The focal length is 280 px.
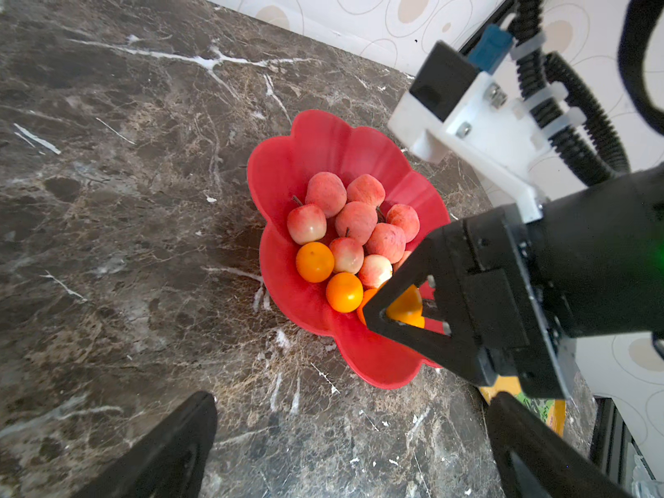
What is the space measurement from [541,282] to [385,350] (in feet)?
0.488

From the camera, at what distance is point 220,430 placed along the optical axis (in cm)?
18.2

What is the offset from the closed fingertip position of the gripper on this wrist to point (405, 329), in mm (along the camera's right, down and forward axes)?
(34, -9, 57)

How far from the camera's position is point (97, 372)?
0.541ft

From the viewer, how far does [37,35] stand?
0.218 m

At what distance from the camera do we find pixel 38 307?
0.163 metres

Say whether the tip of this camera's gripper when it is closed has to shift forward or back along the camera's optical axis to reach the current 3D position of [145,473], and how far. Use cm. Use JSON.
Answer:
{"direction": "back", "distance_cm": 2.8}

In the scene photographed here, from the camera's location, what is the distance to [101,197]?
0.199 m

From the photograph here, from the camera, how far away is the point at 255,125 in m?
0.297

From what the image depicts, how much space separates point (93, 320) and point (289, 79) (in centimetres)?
31.3

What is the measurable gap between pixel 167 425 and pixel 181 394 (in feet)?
0.384

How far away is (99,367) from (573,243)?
239 millimetres

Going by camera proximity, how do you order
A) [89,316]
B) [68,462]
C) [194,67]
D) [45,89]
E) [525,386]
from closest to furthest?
[525,386] < [68,462] < [89,316] < [45,89] < [194,67]

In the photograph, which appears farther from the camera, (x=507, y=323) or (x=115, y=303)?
(x=115, y=303)

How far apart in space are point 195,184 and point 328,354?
0.173 metres

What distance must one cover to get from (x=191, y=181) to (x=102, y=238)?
0.073 meters

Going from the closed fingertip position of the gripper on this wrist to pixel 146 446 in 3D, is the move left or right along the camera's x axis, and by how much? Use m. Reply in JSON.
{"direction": "left", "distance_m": 0.053}

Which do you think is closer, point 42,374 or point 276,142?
point 42,374

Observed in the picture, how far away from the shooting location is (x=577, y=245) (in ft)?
0.318

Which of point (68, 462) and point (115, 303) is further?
point (115, 303)

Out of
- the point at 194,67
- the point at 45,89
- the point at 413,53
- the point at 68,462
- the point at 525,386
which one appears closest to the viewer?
the point at 525,386

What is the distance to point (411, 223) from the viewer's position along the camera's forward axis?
1.010 ft

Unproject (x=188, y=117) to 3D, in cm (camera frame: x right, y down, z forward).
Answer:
(-12.7, -11.0, 25.9)

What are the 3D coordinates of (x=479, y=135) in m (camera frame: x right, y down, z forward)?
(0.074, -0.054, 0.135)

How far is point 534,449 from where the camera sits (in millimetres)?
68

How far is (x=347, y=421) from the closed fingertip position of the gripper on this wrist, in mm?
155

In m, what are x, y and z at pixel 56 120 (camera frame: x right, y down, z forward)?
(-0.186, -0.082, 0.203)
